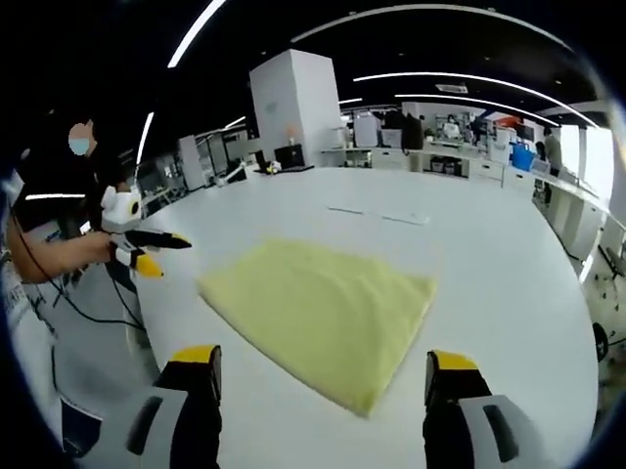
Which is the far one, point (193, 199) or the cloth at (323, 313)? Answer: point (193, 199)
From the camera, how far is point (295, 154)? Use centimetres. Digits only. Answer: 271.2
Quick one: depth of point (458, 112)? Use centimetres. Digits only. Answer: 341.1
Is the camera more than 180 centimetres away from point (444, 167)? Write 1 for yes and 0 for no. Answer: 1
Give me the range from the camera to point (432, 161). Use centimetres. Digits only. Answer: 374.2
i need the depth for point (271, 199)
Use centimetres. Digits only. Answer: 78.9
